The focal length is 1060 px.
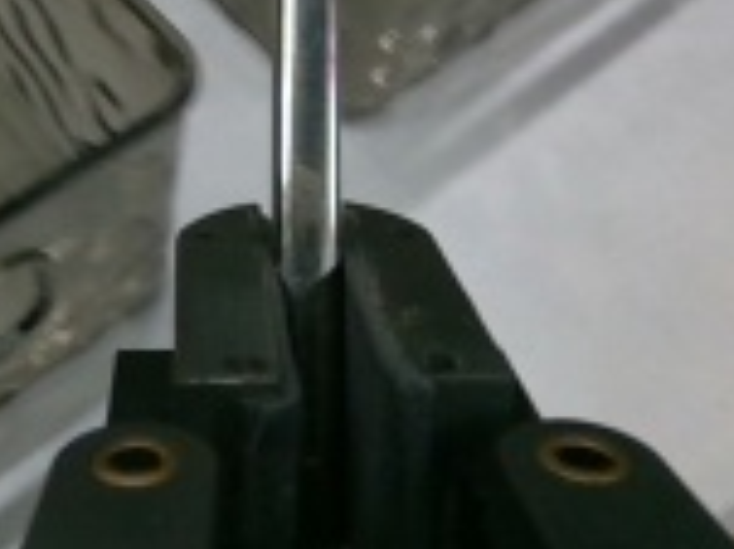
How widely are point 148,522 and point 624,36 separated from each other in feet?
0.80

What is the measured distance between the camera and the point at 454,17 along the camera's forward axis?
24.1 cm

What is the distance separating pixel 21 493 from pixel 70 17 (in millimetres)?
94

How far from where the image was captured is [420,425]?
7.7cm

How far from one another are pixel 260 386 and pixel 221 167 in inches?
6.77

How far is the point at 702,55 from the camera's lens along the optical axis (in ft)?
0.93

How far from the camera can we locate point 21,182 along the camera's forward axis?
0.23 m

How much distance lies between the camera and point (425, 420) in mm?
77

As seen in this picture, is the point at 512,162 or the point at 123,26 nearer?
the point at 123,26

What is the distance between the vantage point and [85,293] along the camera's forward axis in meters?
0.19

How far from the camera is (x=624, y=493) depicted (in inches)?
2.78

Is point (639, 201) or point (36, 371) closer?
point (36, 371)

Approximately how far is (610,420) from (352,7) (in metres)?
0.10

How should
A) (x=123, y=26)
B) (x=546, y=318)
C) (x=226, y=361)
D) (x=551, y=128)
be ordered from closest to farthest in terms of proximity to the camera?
(x=226, y=361), (x=123, y=26), (x=546, y=318), (x=551, y=128)

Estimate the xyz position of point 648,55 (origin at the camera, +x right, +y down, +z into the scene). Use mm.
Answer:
(71, -56, 280)

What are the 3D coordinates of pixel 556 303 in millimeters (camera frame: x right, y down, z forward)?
(41, 6, 244)

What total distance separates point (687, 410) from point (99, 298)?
5.02 inches

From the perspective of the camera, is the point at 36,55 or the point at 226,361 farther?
the point at 36,55

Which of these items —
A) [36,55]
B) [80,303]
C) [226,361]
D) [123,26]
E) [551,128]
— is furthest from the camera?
[551,128]

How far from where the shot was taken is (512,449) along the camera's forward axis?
0.07 m

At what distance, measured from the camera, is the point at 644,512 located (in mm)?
69

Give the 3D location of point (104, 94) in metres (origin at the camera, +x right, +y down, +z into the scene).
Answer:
(-0.051, -0.035, 0.198)

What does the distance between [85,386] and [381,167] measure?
8.7cm
